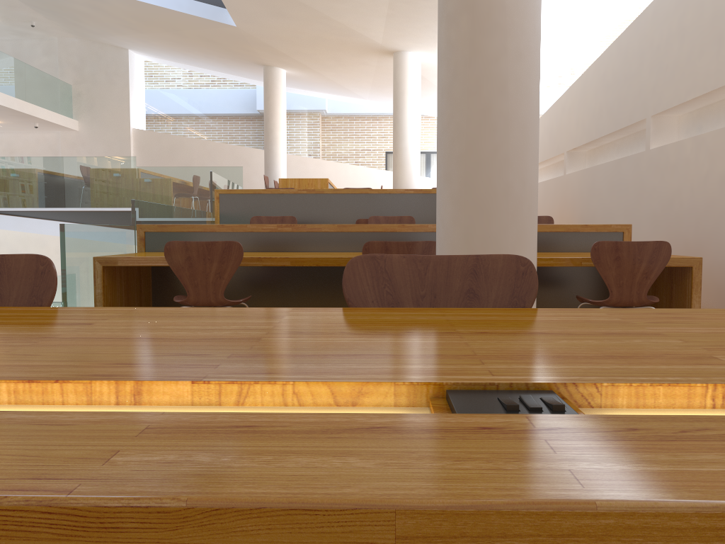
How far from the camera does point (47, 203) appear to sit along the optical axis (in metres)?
9.49

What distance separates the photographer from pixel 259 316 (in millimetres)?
940

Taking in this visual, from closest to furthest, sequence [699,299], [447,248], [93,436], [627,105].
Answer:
1. [93,436]
2. [447,248]
3. [699,299]
4. [627,105]

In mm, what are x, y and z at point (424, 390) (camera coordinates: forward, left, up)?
(535, -53, -101)

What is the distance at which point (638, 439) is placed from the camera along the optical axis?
387 mm

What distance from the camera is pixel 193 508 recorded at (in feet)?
0.98

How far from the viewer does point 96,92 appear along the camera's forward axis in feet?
44.9

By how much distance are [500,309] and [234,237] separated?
3.24m

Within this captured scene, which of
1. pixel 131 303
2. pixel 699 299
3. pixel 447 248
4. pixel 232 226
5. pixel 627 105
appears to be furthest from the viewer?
pixel 627 105

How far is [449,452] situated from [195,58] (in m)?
13.7

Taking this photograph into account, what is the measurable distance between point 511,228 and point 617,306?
100 cm

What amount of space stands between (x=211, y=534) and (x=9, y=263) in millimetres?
1189

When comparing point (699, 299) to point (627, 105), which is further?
point (627, 105)

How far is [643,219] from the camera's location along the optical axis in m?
5.08

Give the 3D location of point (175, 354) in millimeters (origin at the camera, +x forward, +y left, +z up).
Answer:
(653, 195, -86)

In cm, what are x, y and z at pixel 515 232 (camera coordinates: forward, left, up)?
(252, -61, 16)

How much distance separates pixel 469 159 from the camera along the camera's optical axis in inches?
98.9

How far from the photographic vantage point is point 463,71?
8.22ft

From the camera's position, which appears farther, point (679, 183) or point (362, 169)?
point (362, 169)

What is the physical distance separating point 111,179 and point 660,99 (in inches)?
300

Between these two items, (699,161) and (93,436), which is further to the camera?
(699,161)

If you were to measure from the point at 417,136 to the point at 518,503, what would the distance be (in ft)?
31.5

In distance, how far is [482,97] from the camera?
2476mm
